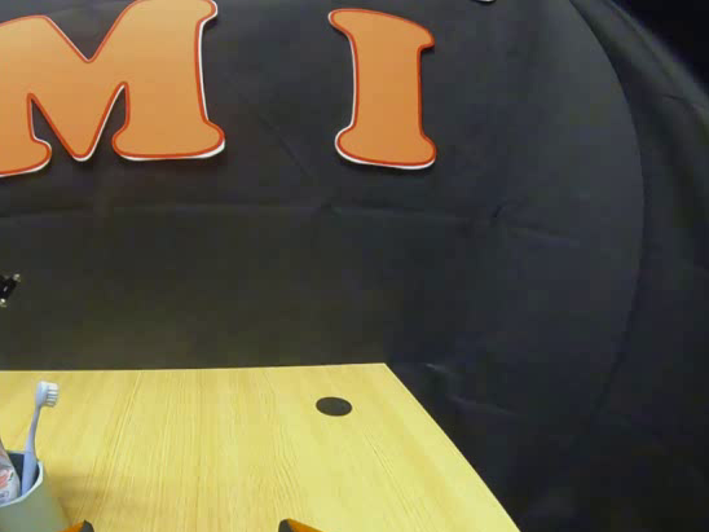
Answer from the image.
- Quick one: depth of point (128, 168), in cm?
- Around 52 cm
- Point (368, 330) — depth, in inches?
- Around 27 in
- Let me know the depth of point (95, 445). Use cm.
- Around 38 cm
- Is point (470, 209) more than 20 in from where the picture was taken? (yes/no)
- Yes
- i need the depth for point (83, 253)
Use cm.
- Around 53 cm
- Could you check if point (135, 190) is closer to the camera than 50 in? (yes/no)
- Yes
